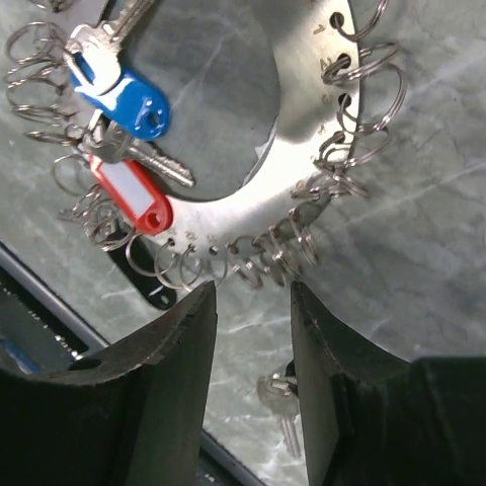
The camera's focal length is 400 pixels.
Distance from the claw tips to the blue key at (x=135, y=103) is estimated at 8.8 cm.
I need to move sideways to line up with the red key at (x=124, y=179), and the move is 5.8 cm left.
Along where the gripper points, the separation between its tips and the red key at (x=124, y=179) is 5.3 cm.
